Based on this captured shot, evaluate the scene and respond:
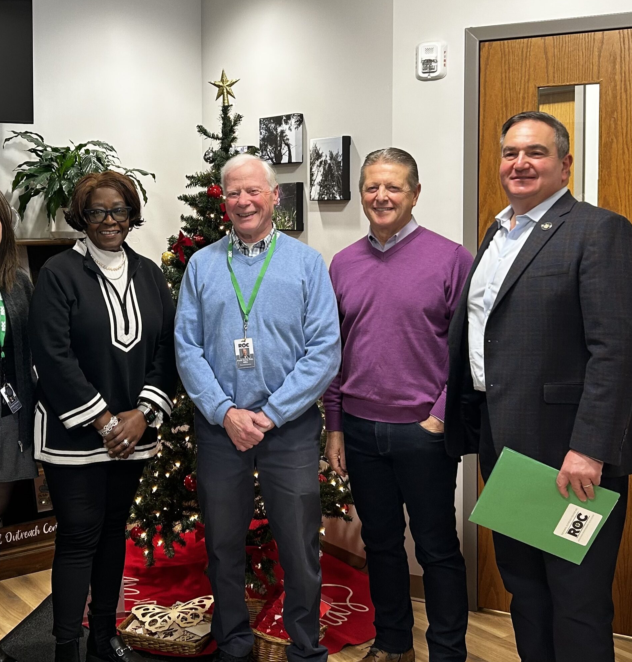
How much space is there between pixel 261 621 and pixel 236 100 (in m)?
2.57

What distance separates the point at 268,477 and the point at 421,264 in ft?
2.57

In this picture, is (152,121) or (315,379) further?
(152,121)

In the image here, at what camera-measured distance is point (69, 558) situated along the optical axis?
2593mm

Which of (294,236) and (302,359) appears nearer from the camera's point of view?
(302,359)

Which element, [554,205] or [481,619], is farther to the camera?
[481,619]

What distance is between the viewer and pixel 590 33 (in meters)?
2.99

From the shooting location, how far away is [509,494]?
7.23 feet

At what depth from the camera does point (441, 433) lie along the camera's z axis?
2.57 m

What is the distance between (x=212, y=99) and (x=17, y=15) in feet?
3.69

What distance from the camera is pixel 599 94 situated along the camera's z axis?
3.01 meters

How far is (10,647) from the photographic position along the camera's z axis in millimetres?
3034

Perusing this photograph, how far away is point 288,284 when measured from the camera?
2552 millimetres

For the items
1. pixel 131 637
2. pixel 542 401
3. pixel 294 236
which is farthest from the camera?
pixel 294 236

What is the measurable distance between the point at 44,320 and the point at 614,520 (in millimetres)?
1626

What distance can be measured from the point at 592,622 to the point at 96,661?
157 cm

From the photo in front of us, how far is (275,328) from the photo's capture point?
2525 millimetres

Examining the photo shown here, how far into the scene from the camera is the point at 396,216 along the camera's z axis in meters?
2.58

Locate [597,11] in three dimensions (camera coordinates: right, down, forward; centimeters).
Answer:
(95, -108, 297)

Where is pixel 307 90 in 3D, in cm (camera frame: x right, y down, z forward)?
(-4, -110, 397)

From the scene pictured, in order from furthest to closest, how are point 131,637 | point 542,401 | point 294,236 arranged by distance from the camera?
1. point 294,236
2. point 131,637
3. point 542,401

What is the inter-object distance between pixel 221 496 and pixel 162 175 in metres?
2.37

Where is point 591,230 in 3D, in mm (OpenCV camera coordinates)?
(664, -242, 2124)
